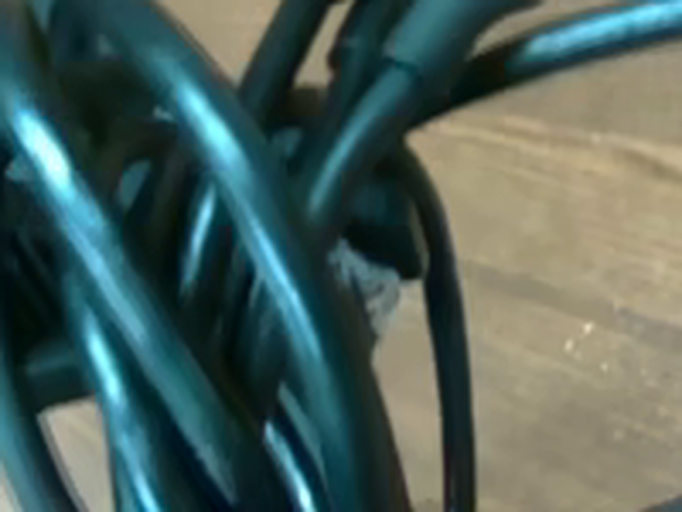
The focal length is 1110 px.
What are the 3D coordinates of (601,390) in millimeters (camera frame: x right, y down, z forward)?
(103, 53, 446)

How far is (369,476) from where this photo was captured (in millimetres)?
89

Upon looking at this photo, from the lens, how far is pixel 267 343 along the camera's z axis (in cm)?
9.4

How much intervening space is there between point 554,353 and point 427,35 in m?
0.387

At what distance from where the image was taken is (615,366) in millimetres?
447

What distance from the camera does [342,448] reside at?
8.9cm

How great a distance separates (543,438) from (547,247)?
87 mm

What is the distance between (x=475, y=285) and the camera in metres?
0.510

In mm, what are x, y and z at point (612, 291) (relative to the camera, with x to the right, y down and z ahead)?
(111, 14, 462)

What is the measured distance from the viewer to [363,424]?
0.089m

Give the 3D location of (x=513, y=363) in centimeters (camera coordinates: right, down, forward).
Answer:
(7.3, 4.6, 48.0)

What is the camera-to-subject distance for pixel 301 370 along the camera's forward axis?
0.089 meters

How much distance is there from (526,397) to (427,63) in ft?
1.269

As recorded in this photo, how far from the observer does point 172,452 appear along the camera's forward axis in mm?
89

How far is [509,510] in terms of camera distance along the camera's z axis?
45.2 centimetres
